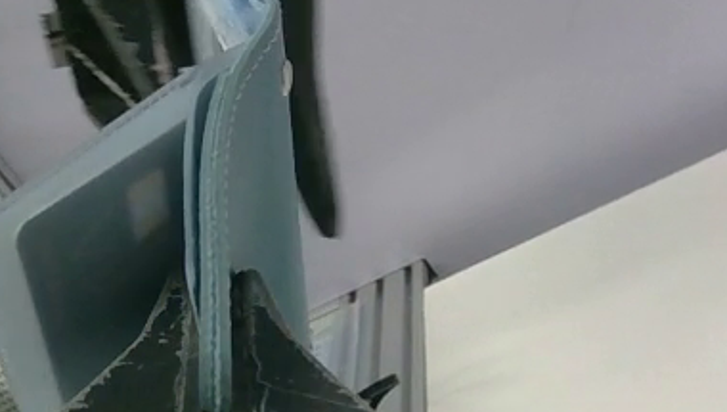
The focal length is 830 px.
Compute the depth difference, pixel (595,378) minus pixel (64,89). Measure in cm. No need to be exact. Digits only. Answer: -16
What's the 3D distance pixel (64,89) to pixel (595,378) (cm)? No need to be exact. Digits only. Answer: 48
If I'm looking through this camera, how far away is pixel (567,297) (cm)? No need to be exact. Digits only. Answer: 62
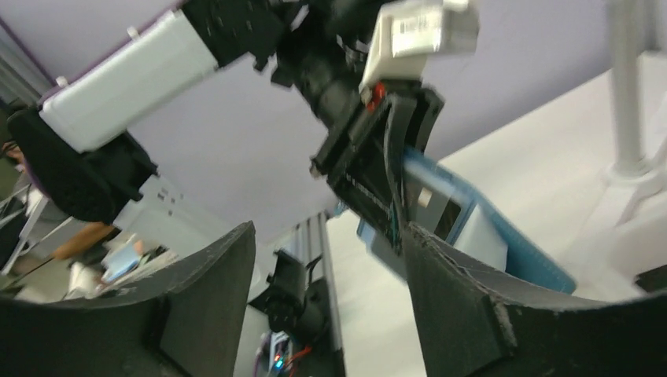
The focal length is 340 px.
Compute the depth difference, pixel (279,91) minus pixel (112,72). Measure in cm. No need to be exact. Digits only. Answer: 36
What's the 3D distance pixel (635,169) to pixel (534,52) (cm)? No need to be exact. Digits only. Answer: 34
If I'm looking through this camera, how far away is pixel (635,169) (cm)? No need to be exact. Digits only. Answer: 42
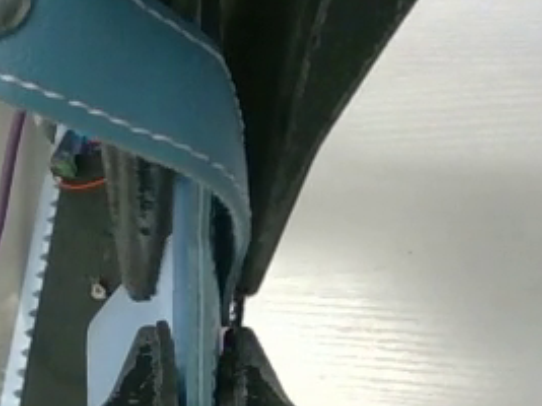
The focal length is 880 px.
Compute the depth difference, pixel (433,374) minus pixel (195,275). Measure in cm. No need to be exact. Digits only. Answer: 28
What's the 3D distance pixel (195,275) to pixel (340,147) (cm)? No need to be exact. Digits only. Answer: 34
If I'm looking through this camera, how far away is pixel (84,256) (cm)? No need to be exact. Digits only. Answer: 47
